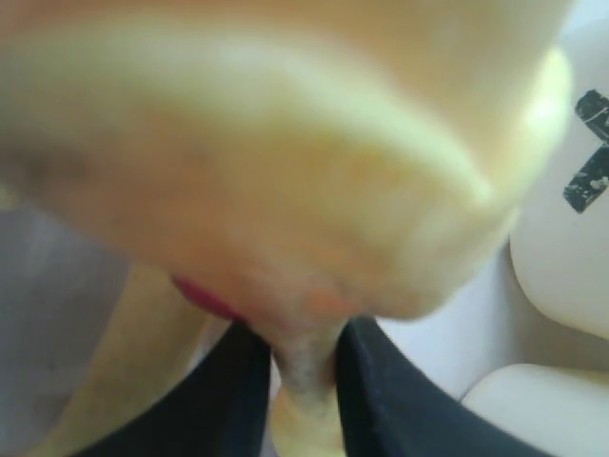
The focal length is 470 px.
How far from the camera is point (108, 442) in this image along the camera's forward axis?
0.063 metres

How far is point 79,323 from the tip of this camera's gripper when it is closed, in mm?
78

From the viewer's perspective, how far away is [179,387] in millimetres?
79

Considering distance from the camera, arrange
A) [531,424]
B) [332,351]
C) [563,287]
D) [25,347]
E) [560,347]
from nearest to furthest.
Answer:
1. [332,351]
2. [25,347]
3. [531,424]
4. [563,287]
5. [560,347]

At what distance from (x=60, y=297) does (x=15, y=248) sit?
0.065ft

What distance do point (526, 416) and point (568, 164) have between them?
10.9 centimetres

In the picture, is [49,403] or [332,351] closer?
[332,351]

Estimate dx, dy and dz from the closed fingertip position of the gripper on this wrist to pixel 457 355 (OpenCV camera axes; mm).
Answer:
(74, 38, 106)

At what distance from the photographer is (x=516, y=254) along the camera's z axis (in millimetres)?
233

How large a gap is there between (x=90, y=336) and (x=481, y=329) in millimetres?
177

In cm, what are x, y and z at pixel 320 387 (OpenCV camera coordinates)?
(0.4, 4.1, 10.7)

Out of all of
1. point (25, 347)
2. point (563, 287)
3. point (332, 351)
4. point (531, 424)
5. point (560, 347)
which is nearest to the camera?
point (332, 351)

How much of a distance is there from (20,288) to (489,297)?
201 millimetres

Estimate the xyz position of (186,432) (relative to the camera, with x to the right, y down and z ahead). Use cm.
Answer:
(-1.6, 3.1, 6.4)

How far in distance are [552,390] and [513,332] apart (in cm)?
4.5

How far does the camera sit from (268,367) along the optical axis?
9.9cm

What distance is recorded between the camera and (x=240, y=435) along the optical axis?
6.7 centimetres

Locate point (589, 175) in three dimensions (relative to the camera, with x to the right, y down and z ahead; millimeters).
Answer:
(121, -14, 200)

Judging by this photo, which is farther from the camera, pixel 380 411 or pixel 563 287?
pixel 563 287

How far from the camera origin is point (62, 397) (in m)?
0.150

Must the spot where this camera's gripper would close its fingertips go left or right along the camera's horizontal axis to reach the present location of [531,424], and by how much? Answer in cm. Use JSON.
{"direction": "right", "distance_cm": 9.2}

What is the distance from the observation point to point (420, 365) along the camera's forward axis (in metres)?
0.215

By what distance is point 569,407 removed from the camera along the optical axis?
187mm

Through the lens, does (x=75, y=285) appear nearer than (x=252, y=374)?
No

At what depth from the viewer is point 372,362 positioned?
0.279 ft

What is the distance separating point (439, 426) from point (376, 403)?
0.010 m

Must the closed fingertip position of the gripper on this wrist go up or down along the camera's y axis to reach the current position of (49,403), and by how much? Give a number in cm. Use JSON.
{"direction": "down", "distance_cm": 2.9}
